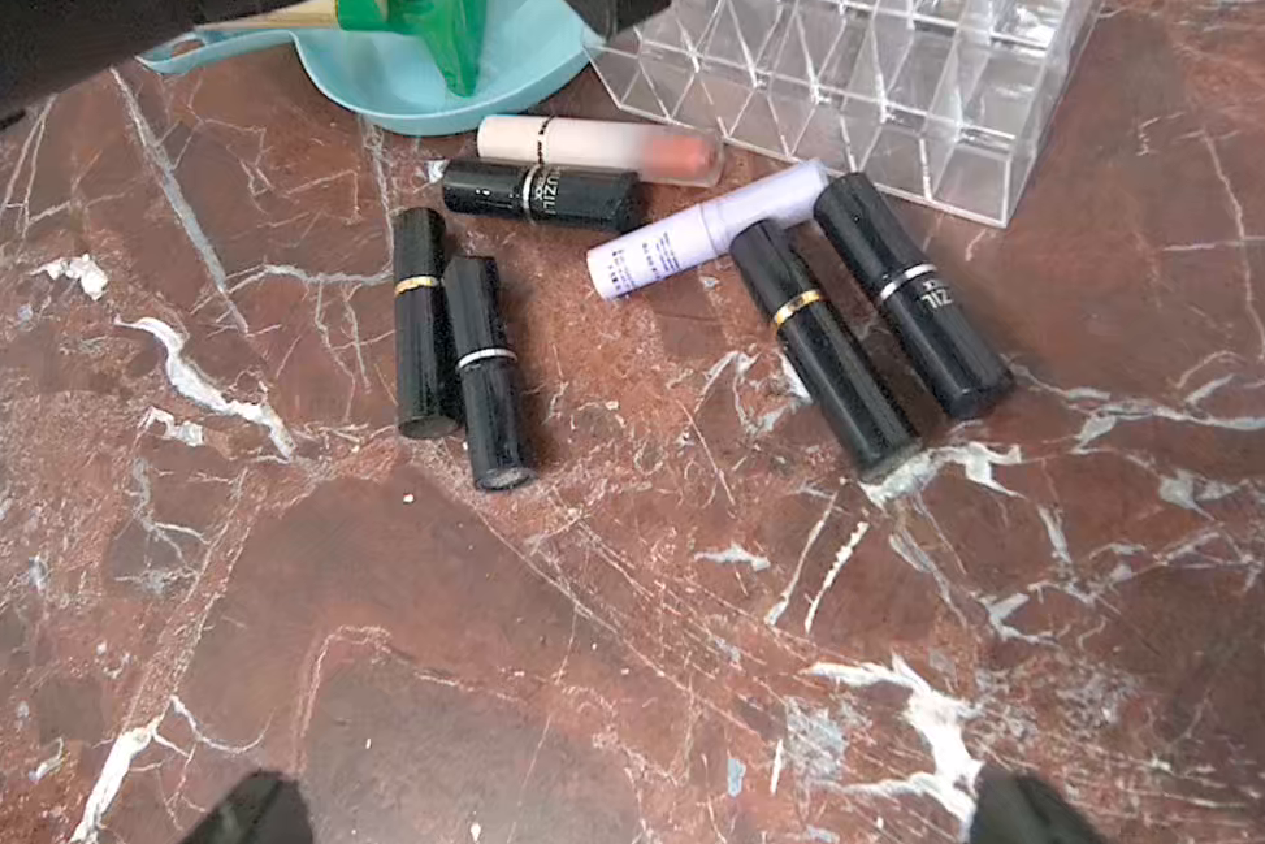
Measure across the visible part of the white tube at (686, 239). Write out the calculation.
Physical span ≈ 8.1 cm
Edge pixels: (592, 278), (828, 181)
Span in pixels = √((828 − 592)² + (278 − 181)²) = 255 px
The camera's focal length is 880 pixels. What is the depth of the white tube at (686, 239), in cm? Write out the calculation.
Depth = focal length × physical span ÷ span in pixels = 880 × 8.1 ÷ 255 = 28.0 cm
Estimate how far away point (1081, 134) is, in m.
0.27
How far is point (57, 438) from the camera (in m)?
0.37
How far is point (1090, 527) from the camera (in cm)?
22.6
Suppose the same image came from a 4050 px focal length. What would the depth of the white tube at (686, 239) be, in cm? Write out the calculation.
Depth = focal length × physical span ÷ span in pixels = 4050 × 8.1 ÷ 255 = 128.6 cm
